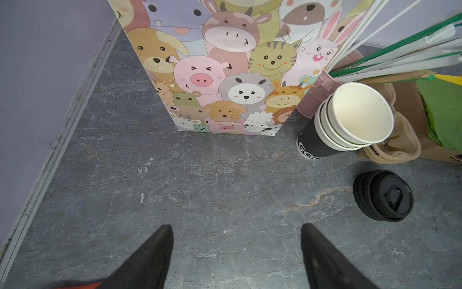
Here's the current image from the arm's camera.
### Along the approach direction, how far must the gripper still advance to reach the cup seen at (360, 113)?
18 cm.

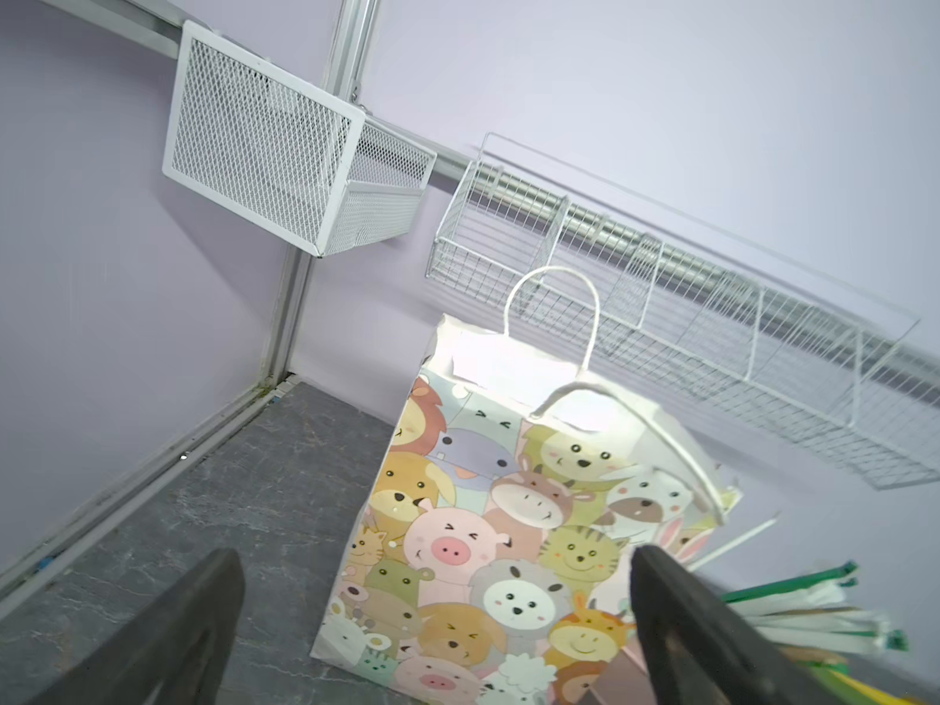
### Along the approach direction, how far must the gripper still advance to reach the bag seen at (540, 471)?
12 cm.

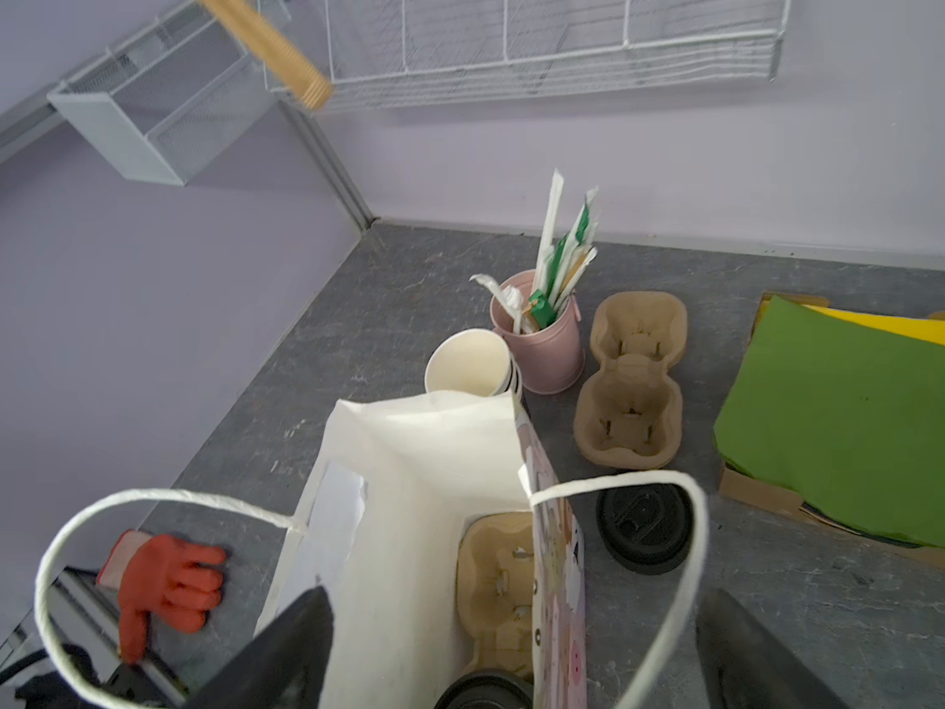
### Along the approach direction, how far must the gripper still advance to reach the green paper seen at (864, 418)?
26 cm.

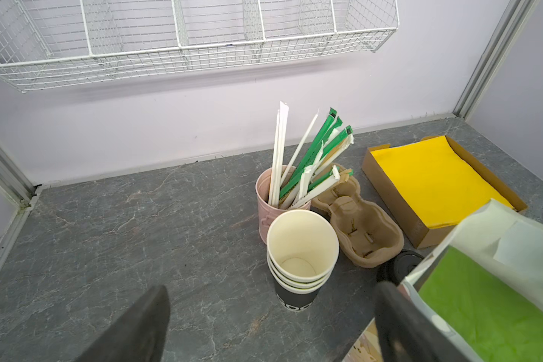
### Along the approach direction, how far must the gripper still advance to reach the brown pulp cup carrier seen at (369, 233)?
29 cm.

